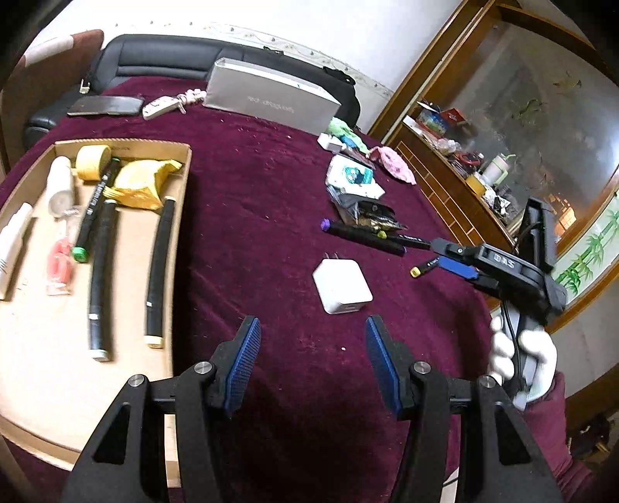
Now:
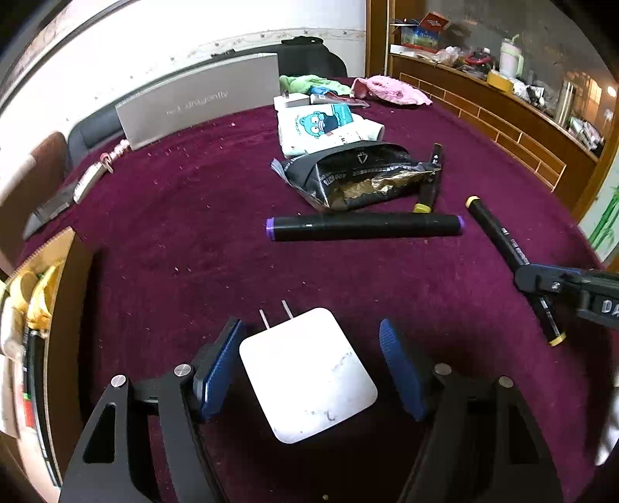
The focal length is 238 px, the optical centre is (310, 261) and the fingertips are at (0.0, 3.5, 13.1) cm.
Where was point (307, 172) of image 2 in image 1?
[351, 203]
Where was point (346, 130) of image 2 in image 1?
[368, 187]
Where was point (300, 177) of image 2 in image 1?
[346, 204]
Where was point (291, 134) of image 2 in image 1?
[337, 173]
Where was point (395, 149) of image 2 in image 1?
[389, 210]
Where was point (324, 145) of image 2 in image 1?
[355, 191]
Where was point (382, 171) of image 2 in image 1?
[378, 218]
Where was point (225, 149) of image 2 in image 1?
[287, 156]
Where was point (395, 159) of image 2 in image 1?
[387, 214]
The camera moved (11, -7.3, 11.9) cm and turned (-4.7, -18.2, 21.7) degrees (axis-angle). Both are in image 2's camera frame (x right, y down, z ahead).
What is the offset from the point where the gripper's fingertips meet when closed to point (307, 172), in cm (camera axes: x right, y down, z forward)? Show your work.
In image 1: (351, 203)
Lens distortion: small
With the camera's turn undone = (351, 203) rotated by (4.7, 18.2, -21.7) degrees = (404, 147)
Disparity in x = 404 - 307 = 97 px
Pixels from centre = 404 - 310 = 94 px
Depth = (focal length · move right - pixels from centre · move ahead) / disparity = (238 · 11 - 94 · 11.9) / 97 = (2618 - 1118.6) / 97 = 1499.4 / 97 = 15.5 cm
Right of the camera ≈ -0.2 cm
Down from the camera ≈ -6.1 cm
From the fingertips = (right, down, depth) - fingertips = (-0.2, -6.1, 15.5) - (0.0, 3.5, 13.1) = (-0.2, -9.6, 2.4) cm
Between the fingers? no
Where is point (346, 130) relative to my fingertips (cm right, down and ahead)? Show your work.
In image 1: (368, 187)
Lens distortion: large, but it has little effect on this depth
With the camera's turn undone = (368, 187) rotated by (4.7, 18.2, -21.7) degrees = (417, 120)
Disparity in x = 417 - 346 = 71 px
Pixels from centre = 417 - 310 = 107 px
Depth = (focal length · move right - pixels from centre · move ahead) / disparity = (238 · 11 - 107 · 11.9) / 71 = (2618 - 1273.3) / 71 = 1344.7 / 71 = 18.9 cm
Right of the camera ≈ 3.3 cm
Down from the camera ≈ -11.8 cm
From the fingertips = (right, down, depth) - fingertips = (3.3, -11.8, 18.9) - (0.0, 3.5, 13.1) = (3.3, -15.3, 5.8) cm
Between the fingers? no
